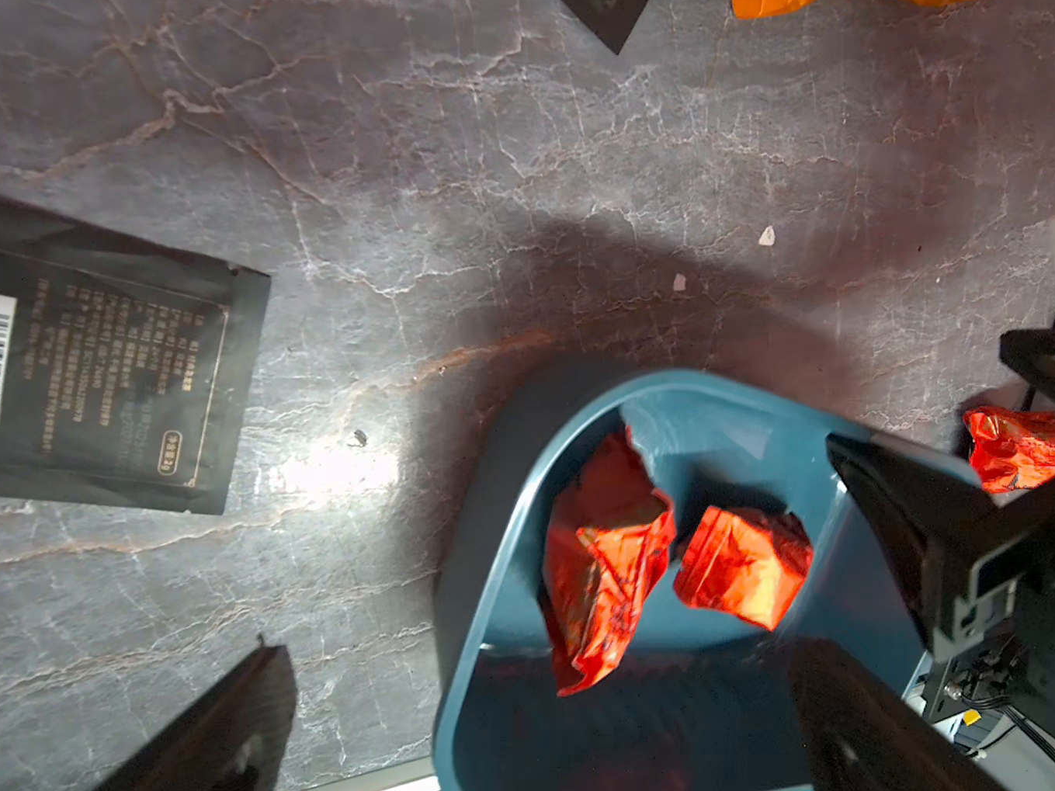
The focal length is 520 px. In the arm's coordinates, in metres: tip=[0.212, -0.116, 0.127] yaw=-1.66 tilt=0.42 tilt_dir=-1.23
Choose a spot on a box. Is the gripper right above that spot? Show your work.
Box: pixel (474, 594)
Going straight down, the gripper lands at: (427, 425)
Error right in the image ≈ 0.001 m
Error up in the image ≈ -0.028 m
Image right, in the arm's axes = (cos(yaw), sin(yaw)) = (cos(-1.66), sin(-1.66)) = (-0.089, -0.996)
Image up, in the arm's axes = (-sin(yaw), cos(yaw)) = (0.996, -0.089)
Move = error right × image right + error up × image up = 0.001 × (-0.089, -0.996) + (-0.028) × (0.996, -0.089) = (-0.028, 0.001) m
New position = tip + move = (0.212, -0.116) + (-0.028, 0.001) = (0.184, -0.115) m
Length of the move = √((-0.028)² + 0.001²) = 0.028 m
Lined up (within 0.02 m)? 0.028 ≥ 0.02, so no
